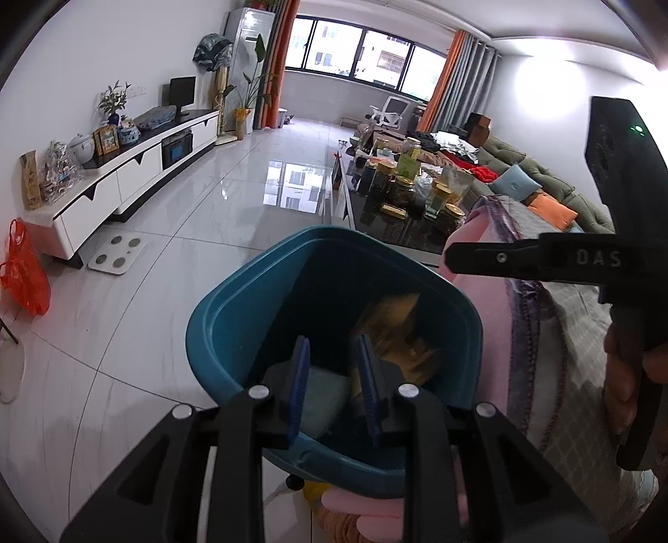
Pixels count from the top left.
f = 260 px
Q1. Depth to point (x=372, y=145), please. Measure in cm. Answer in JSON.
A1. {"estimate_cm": 137.6}

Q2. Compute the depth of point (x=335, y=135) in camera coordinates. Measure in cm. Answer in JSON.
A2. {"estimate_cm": 329.8}

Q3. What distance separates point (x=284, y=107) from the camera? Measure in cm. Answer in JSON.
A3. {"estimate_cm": 362.8}

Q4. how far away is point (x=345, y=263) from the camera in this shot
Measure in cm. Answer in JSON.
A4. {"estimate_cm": 26.7}

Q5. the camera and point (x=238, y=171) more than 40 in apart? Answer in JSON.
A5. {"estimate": true}

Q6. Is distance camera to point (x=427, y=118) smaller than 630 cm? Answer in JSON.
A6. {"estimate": true}

